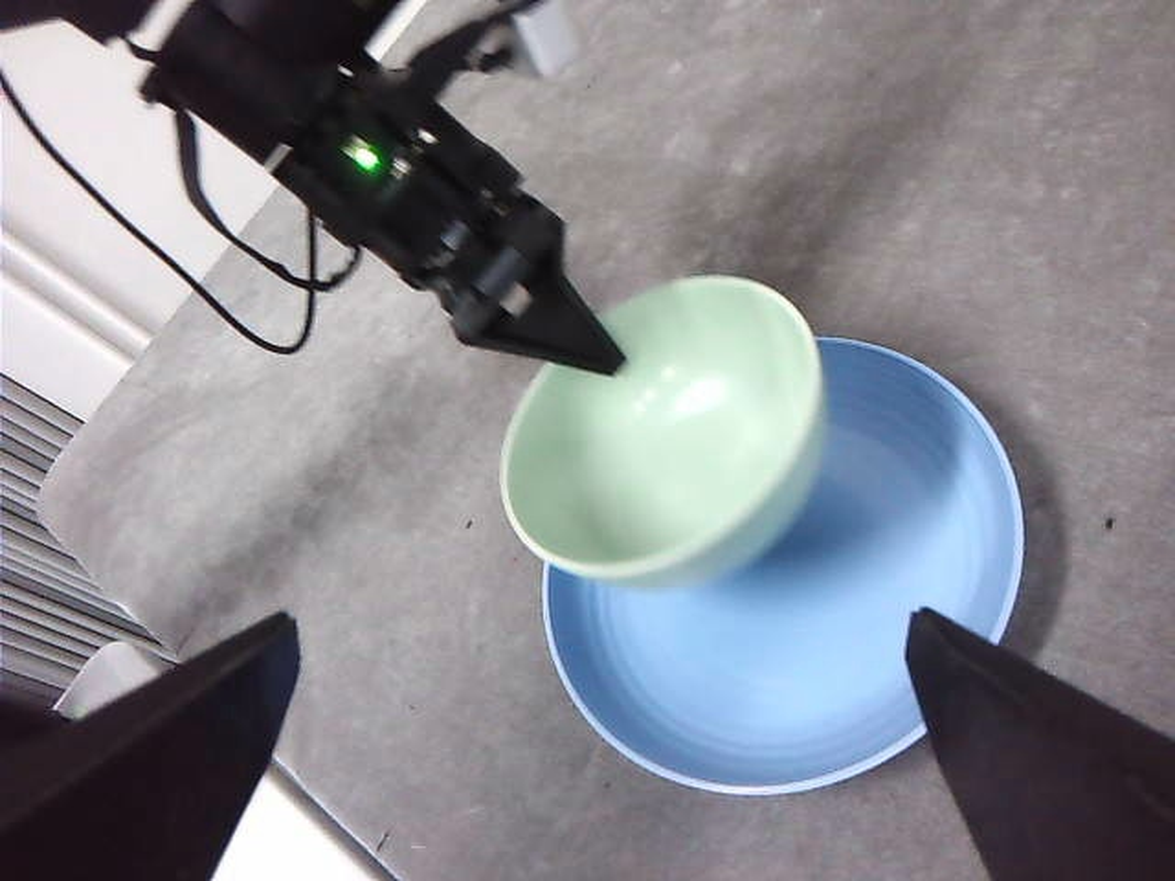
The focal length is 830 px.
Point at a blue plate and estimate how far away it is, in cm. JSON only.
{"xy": [757, 680], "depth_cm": 32.6}
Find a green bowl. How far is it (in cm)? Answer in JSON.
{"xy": [654, 476], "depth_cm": 37.2}
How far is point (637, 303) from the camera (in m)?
0.38
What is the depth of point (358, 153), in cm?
31.3
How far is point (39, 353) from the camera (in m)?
1.31
